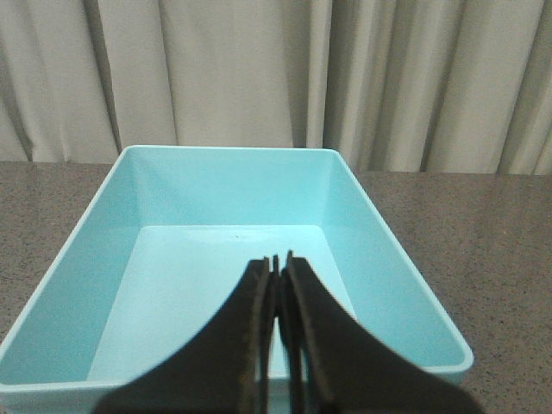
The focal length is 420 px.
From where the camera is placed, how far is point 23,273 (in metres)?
0.43

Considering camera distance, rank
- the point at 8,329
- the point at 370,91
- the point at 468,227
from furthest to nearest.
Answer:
the point at 370,91 > the point at 468,227 > the point at 8,329

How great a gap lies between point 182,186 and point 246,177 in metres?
0.07

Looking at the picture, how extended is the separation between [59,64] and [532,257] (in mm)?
658

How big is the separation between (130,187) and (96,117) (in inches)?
8.87

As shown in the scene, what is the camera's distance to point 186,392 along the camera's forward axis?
2.32 inches

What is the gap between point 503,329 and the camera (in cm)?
38.9

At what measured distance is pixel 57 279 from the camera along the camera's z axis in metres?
0.27

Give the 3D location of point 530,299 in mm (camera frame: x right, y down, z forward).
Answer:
(256, 113, 429)

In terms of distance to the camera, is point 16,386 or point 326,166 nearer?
point 16,386

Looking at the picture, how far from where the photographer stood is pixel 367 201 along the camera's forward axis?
15.00 inches

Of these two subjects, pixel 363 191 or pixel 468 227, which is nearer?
pixel 363 191

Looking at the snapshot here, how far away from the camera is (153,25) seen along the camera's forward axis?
1.901 feet

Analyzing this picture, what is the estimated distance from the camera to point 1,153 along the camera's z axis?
0.66 metres

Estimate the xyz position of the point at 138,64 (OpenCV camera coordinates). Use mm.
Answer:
(-193, -173, 595)

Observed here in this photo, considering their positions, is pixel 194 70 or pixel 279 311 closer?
pixel 279 311

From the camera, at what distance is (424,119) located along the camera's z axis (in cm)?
68.8

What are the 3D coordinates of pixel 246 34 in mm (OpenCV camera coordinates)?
(-43, -217, 602)

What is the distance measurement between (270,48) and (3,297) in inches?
17.49

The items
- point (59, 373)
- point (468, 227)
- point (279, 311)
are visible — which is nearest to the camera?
point (279, 311)

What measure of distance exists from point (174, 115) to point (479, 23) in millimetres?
474

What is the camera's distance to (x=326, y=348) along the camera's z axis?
0.07m
